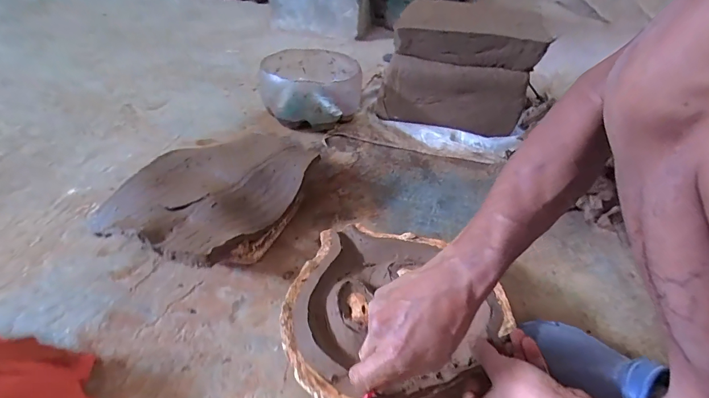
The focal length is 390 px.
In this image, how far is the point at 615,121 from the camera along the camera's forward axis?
0.247 meters

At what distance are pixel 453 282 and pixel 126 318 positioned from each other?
434 millimetres

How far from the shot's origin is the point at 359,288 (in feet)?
1.679

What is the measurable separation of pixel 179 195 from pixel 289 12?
104.3cm

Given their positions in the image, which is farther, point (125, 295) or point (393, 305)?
point (125, 295)

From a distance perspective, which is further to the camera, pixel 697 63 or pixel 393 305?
pixel 393 305

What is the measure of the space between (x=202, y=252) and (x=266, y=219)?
126mm

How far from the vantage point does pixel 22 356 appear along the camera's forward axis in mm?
409

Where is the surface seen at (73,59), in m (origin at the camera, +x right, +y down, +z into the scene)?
(-0.878, -0.436, 1.218)

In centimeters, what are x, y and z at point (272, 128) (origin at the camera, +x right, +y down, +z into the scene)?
(-19.4, -16.6, 92.1)

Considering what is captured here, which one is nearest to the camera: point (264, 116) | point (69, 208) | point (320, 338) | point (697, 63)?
point (697, 63)

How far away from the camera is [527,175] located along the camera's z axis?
37.8cm

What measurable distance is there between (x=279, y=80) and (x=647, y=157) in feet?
2.404

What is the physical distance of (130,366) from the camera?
1.550ft

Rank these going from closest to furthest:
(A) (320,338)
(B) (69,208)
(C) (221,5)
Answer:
(A) (320,338)
(B) (69,208)
(C) (221,5)

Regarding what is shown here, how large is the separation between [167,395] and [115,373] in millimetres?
74

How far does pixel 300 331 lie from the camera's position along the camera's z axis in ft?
1.519

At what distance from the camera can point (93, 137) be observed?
2.762ft

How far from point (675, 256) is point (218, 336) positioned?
0.485 m

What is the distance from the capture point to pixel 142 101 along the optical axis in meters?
1.041

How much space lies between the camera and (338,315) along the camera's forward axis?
484 mm

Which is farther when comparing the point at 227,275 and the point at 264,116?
the point at 264,116

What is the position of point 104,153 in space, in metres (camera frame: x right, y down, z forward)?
(-0.512, -0.094, 0.802)
